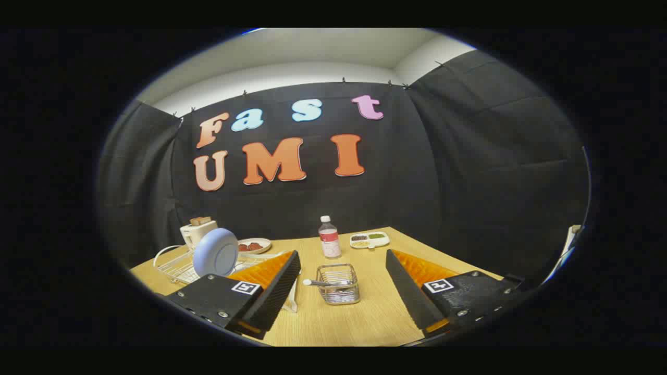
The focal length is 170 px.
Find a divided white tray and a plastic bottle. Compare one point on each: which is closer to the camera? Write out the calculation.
Divided white tray: at (360, 244), depth ≈ 63.7 cm
Plastic bottle: at (327, 230), depth ≈ 52.2 cm
Compare the depths: 52.2 < 63.7
Answer: plastic bottle
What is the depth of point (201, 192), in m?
0.780
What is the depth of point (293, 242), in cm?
77.4
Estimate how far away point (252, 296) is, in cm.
6.5
